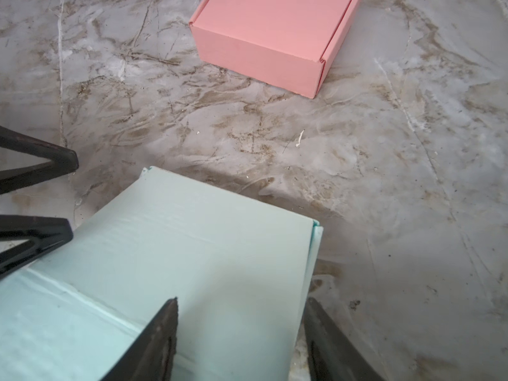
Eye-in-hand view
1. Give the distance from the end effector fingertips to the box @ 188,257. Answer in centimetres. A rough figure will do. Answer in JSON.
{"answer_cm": 4}
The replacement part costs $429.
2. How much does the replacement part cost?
$429
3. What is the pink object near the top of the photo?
A box
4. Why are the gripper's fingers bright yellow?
The gripper's fingers are not yellow; they are black.
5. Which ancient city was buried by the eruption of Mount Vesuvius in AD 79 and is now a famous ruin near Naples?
Pompeii
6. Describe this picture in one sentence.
A pale mint box sits close to the camera between dark gripper fingers, with a pink box farther away on a grey marbled surface.
